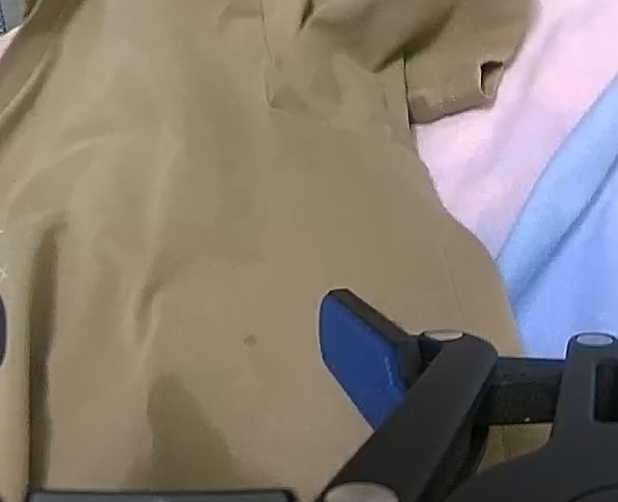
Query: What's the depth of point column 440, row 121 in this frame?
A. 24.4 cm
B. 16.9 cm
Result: A
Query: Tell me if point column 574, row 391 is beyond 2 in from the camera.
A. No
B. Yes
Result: B
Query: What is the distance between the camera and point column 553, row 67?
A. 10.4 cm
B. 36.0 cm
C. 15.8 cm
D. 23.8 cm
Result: D
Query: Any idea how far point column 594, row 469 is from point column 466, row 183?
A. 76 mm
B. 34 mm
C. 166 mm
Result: C
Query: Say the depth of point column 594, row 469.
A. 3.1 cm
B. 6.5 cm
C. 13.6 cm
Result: B
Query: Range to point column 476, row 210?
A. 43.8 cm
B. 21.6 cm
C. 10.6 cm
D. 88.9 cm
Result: B
